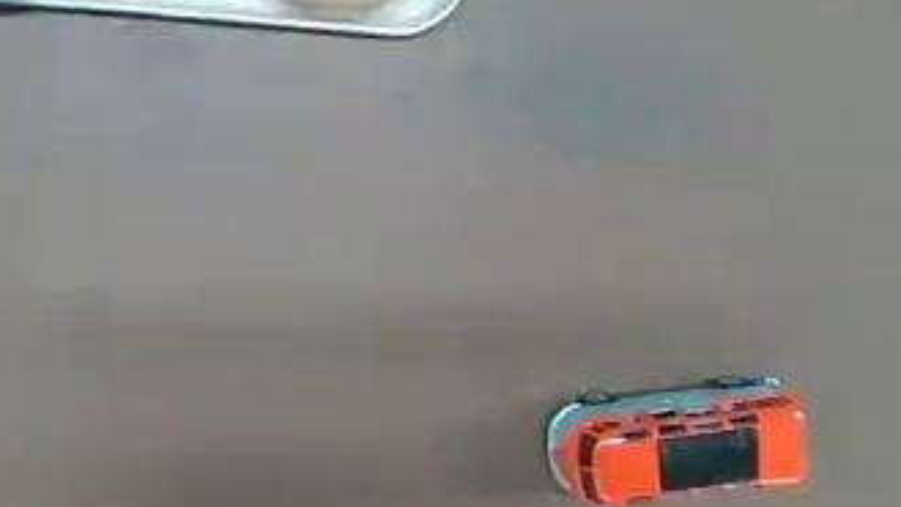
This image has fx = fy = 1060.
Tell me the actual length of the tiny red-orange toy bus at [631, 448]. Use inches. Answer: 5.0 inches
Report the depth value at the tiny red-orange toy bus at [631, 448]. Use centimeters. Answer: 52.2 centimeters
